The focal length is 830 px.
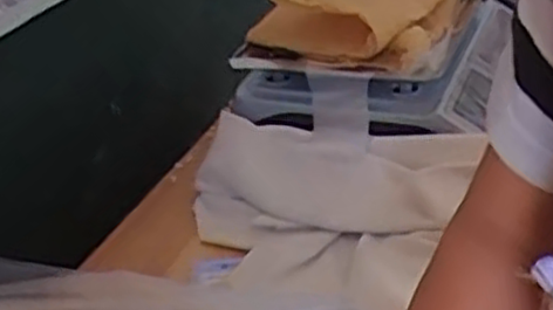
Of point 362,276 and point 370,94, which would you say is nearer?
point 362,276

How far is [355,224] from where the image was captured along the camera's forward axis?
79.2cm

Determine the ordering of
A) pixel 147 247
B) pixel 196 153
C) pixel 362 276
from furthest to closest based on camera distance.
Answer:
pixel 196 153
pixel 147 247
pixel 362 276

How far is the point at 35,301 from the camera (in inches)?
25.05

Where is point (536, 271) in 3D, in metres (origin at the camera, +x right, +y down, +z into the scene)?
(0.094, 0.043, 0.298)

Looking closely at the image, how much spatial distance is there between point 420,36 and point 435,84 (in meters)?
0.06

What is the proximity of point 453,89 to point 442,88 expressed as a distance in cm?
1.3

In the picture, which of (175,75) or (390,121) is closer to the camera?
(390,121)

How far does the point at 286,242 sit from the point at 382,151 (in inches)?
5.18

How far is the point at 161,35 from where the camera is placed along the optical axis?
3.809ft

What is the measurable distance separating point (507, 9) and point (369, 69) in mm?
289

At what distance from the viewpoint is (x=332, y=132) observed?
84.7 cm

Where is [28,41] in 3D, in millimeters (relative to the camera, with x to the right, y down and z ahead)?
(-280, -128, 948)

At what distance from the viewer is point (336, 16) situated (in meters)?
0.89

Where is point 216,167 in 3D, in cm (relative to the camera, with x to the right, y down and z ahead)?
(-6.4, 1.4, 88.2)

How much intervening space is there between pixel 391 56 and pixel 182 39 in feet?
1.42

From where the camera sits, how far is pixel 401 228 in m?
0.76

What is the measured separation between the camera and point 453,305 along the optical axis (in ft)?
1.27

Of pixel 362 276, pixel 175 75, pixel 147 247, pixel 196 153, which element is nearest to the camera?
pixel 362 276

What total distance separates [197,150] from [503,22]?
414 millimetres

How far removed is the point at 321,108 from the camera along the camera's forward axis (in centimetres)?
85.9

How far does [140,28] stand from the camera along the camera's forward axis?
112.0 cm
